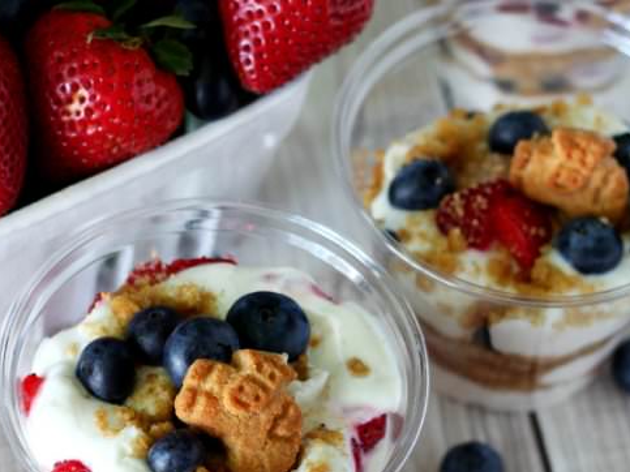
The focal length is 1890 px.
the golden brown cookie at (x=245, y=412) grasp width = 2.2 centimeters
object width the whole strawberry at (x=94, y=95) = 4.0 centimeters
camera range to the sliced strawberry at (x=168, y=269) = 45.0 centimeters
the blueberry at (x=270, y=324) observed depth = 42.2 centimeters
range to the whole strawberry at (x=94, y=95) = 44.7 centimeters
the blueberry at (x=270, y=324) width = 1.9 centimeters
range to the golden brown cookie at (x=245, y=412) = 40.3 centimeters
